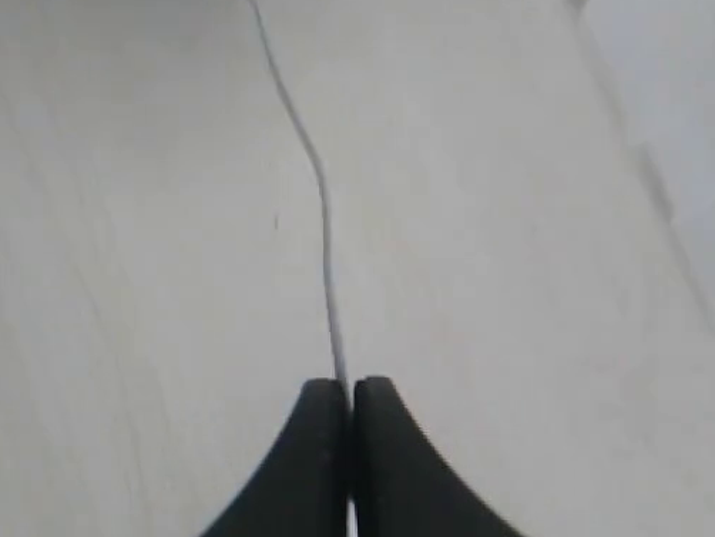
I need the actual distance from pixel (533, 96) to pixel (446, 6), not the on-screen one. I need it in cm. Leave out the unit. -> 3.7
I need the actual distance from pixel (714, 355) to pixel (459, 84), not the on-screen one. I need it in cm. Leave out the unit. -> 10.5
I need the actual distance from pixel (463, 321) to pixel (212, 147), not the on-screen one. I need it in cm. Leave out the unit. -> 8.7
Pixel (533, 96) is how far from the camera (cm)? Leave out the unit. -> 20.5
Is the separation between pixel (459, 84) and the camera under 50 centimeters? Answer yes or no. -> yes
How far is pixel (212, 147) from me, looking through this camera (cm)? Leave out the unit. -> 19.9
Is pixel (446, 6) at less than 10 centimeters from the camera? Answer yes or no. -> no
How far is pixel (302, 98) from where the picture was taken (cm)? Leave out the unit. -> 20.1
